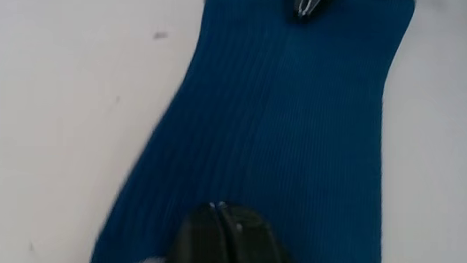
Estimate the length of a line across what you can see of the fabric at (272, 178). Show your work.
Physical size ~ 7.6 cm
Endpoints: (137, 162), (380, 192)
Size in pixels = sqrt((380 - 137)**2 + (192 - 162)**2) = 245 px
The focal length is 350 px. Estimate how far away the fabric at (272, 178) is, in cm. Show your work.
Distance from the camera = focal length * physical size / size in pixels = 350 * 7.6 / 245 = 10.9 cm
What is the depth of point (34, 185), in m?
0.118
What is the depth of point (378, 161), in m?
0.112
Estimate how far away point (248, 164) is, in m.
0.110
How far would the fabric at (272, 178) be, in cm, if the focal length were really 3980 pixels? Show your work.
Distance from the camera = focal length * physical size / size in pixels = 3980 * 7.6 / 245 = 123.5 cm
